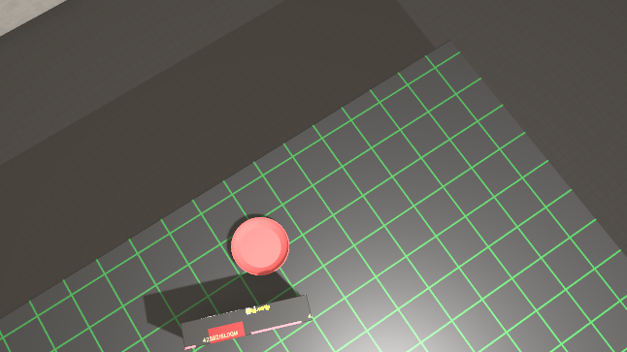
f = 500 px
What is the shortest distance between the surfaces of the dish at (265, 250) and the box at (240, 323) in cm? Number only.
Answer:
4.2
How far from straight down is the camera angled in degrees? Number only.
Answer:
16
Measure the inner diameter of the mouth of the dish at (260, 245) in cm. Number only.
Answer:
8.1
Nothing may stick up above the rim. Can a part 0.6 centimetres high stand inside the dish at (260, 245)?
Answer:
Yes
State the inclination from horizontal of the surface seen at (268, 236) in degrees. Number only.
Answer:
0
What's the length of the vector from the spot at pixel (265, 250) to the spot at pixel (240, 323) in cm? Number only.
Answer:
14.4
